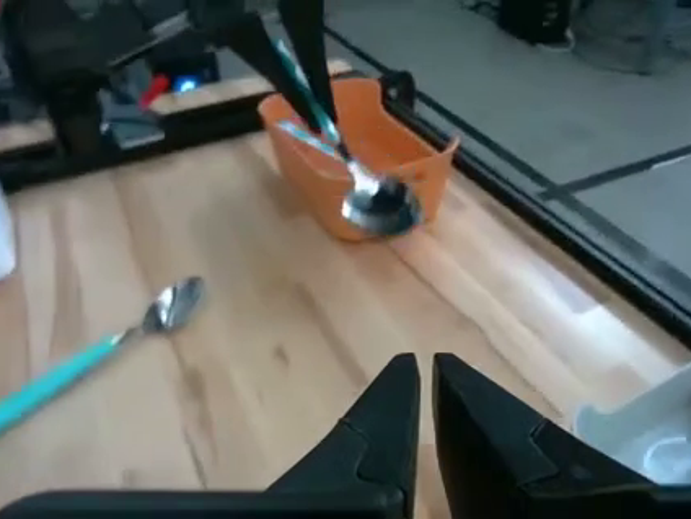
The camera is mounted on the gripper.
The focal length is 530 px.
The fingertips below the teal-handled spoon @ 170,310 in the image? Yes.
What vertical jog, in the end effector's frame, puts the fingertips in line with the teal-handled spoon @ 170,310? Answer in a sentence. The gripper's vertical error to the teal-handled spoon @ 170,310, expressed in its own frame, is 0.111 m down.
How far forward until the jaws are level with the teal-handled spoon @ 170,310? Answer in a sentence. The forward offset of the teal-handled spoon @ 170,310 from the gripper's fingertips along the gripper's pointing direction is 0.298 m.
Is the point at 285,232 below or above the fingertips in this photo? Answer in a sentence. In the photo, the point at 285,232 is above the fingertips.
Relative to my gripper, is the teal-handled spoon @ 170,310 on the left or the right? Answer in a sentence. Relative to my fingers, the teal-handled spoon @ 170,310 is on my left.
